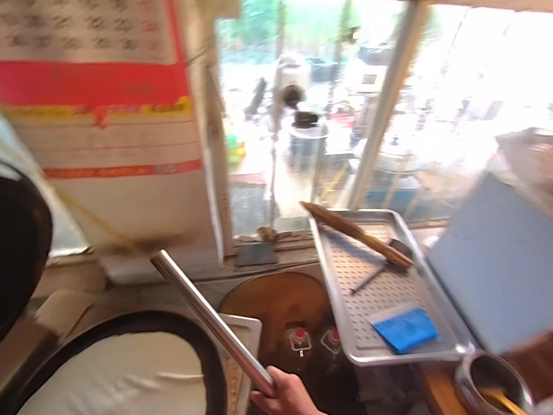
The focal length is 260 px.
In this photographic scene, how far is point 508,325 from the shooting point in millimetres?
891

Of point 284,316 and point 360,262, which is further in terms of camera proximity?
point 284,316

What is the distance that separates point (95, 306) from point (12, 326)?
0.784 ft

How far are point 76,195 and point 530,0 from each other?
1.86 m

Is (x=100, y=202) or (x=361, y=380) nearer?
(x=100, y=202)

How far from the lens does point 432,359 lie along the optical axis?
2.392ft

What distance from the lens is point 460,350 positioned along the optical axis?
752 millimetres

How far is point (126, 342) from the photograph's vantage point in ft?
2.61

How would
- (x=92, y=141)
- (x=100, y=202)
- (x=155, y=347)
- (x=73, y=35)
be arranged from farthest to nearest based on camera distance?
(x=100, y=202), (x=155, y=347), (x=92, y=141), (x=73, y=35)

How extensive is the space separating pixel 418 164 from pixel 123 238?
5.052 feet

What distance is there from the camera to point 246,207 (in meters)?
1.16

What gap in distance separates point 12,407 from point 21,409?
0.02m

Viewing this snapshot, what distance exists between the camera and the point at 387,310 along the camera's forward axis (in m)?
0.84

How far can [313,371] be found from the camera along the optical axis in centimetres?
136.9

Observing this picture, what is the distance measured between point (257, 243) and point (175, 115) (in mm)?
724

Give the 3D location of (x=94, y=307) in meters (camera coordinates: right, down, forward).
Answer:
(-0.640, 0.353, 0.939)

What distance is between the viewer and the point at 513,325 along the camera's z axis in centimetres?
87.9

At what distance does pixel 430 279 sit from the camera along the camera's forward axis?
91.8 centimetres

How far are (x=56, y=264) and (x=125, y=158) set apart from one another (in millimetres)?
743

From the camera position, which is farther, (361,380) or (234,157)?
(234,157)

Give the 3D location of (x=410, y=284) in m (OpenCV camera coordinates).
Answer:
(0.483, 0.279, 0.930)

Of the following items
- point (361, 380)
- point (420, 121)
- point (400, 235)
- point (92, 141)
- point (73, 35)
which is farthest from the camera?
point (420, 121)

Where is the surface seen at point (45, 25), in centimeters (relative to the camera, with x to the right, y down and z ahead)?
(-43.1, -34.0, 50.3)
